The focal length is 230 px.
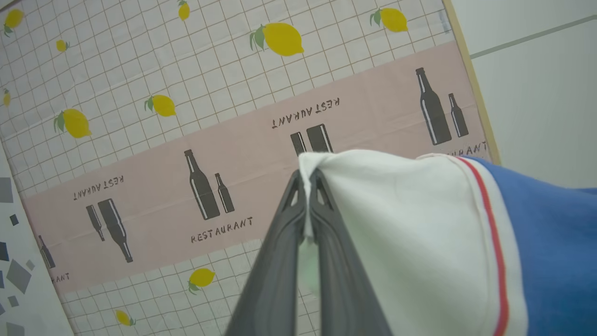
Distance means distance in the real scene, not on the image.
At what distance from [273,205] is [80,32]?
26.56 inches

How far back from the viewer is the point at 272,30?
20.97 inches

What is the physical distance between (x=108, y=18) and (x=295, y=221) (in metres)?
0.774

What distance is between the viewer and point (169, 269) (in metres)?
0.592

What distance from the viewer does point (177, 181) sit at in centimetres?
57.4

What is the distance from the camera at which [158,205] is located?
0.581 m

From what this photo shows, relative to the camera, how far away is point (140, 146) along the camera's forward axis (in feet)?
1.883

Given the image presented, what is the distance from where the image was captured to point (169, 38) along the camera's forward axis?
0.548 m

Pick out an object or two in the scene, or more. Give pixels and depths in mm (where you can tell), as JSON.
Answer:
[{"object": "printed panel", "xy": [186, 140], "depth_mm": 565}, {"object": "garment", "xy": [419, 233]}]

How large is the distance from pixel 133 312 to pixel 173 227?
0.294m

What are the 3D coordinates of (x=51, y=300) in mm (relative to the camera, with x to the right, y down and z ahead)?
(-738, 430, 626)

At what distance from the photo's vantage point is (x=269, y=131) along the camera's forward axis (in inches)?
21.70

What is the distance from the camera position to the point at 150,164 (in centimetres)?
57.5

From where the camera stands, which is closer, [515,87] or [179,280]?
[179,280]

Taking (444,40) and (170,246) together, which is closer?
(444,40)

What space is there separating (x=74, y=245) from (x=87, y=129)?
1.091 ft

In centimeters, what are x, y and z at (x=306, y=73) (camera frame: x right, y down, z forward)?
(2.5, -20.4, 53.6)
